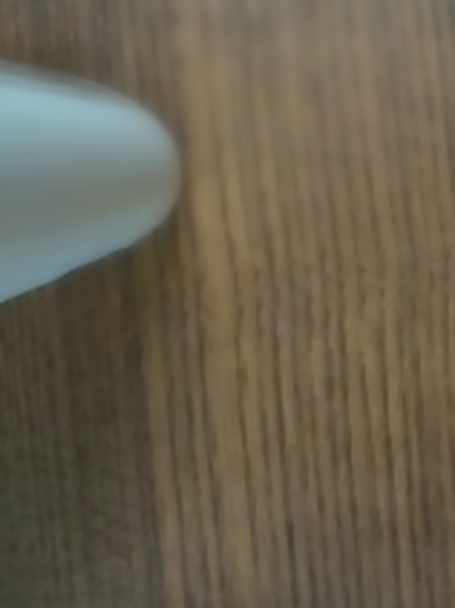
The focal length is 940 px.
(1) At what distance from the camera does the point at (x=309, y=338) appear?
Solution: 6.0 inches.
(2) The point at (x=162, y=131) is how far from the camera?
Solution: 5.7 inches.
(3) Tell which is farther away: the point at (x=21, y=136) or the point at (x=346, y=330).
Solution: The point at (x=346, y=330).
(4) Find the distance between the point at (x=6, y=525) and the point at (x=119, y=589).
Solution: 0.9 inches.
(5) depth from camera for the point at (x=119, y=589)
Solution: 6.4 inches.
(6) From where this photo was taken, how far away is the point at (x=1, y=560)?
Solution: 6.5 inches.
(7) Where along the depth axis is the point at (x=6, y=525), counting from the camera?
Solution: 6.5 inches.
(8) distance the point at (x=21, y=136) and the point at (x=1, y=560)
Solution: 4.1 inches.
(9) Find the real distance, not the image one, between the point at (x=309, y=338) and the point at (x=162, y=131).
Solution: 1.6 inches.
